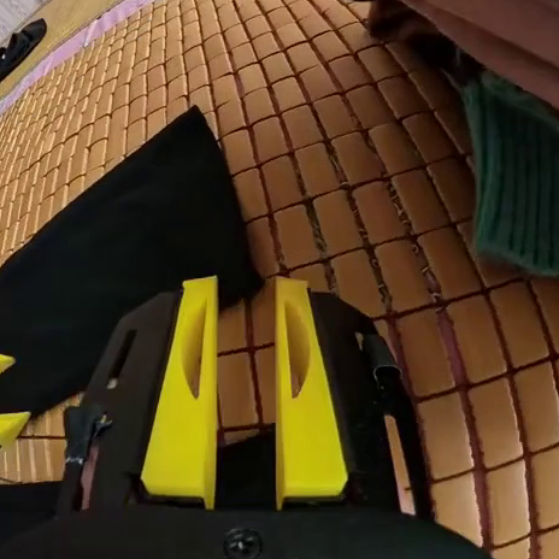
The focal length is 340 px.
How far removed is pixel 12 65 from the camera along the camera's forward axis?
0.570 metres

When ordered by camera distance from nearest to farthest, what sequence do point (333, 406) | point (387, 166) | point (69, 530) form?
point (69, 530), point (333, 406), point (387, 166)

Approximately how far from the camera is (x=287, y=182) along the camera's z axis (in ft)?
0.625

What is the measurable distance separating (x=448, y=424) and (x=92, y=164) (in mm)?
325

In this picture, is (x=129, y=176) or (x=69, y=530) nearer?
(x=69, y=530)

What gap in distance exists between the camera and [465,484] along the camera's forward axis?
0.378ft

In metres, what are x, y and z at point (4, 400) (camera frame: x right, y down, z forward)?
(-0.217, 0.098, 0.200)

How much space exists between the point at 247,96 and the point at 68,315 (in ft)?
0.678

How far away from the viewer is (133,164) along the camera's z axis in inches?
9.30

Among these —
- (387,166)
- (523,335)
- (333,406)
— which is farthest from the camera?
(387,166)

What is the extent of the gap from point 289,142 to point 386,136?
5.9 cm

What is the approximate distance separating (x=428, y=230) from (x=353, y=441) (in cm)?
12.1

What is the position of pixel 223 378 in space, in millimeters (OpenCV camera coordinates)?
(-28, 50, 162)

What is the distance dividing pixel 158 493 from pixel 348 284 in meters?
0.125

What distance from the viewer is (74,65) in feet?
1.292

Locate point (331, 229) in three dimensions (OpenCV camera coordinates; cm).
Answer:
(2.7, -2.6, 17.2)

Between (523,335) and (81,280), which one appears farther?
(81,280)

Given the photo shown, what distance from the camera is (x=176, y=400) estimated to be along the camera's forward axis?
7.2 centimetres

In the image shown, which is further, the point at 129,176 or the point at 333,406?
the point at 129,176

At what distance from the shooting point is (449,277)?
0.478ft

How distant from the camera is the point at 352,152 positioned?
18.4 cm

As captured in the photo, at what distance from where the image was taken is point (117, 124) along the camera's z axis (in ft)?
0.899

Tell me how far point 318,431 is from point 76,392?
0.188m
